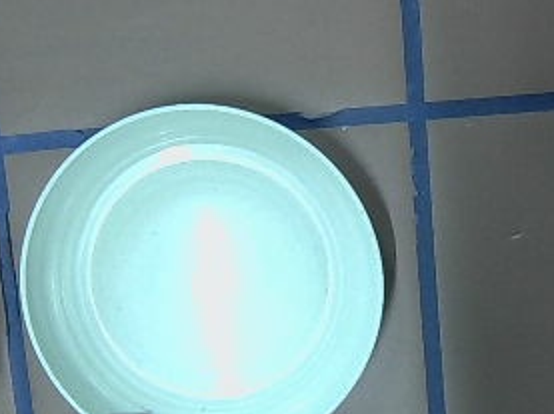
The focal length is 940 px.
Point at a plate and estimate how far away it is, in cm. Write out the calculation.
Position in the image: (203, 267)
Edge pixels: (39, 202), (366, 361)
Size in pixels = sqrt((366 - 39)**2 + (361 - 202)**2) = 364 px
Actual size ~ 19.7 cm
Depth = focal length * actual size / size in pixels = 940 * 19.7 / 364 = 50.9 cm
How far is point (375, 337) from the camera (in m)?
0.509
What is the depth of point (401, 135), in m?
0.514
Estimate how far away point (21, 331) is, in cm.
53.6
